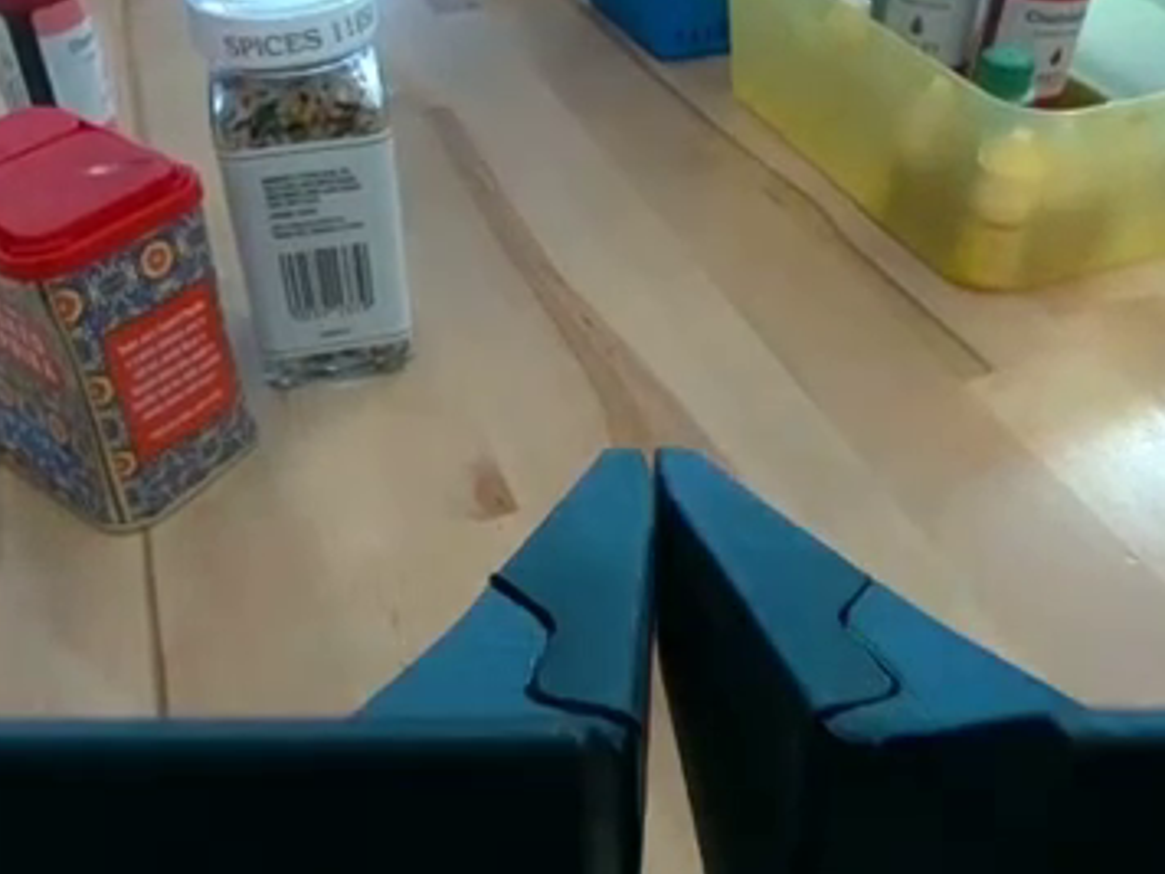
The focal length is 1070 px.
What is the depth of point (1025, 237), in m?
0.320
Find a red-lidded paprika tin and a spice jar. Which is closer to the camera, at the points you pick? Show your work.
Red-lidded paprika tin: pixel (47, 214), depth ≈ 21.6 cm
Spice jar: pixel (283, 4), depth ≈ 23.9 cm
Comparison: 21.6 < 23.9
Closer: red-lidded paprika tin
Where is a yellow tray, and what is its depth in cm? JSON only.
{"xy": [1029, 198], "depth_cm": 30.9}
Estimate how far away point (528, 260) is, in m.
0.349
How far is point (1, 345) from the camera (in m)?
0.236
